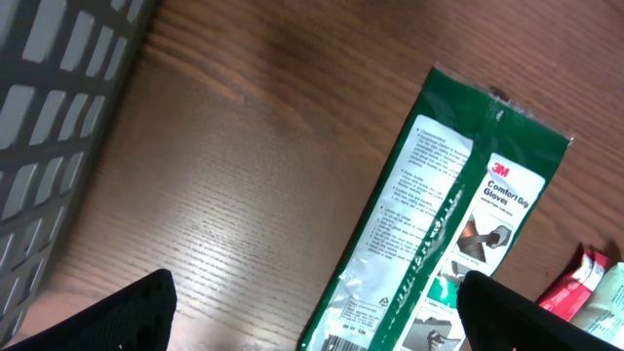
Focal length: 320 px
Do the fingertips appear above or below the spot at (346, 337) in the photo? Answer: In the photo, the fingertips are above the spot at (346, 337).
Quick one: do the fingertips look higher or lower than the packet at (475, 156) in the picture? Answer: In the picture, the fingertips appear lower than the packet at (475, 156).
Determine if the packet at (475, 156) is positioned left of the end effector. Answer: No.
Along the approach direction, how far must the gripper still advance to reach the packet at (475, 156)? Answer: The packet at (475, 156) is 17 cm ahead.
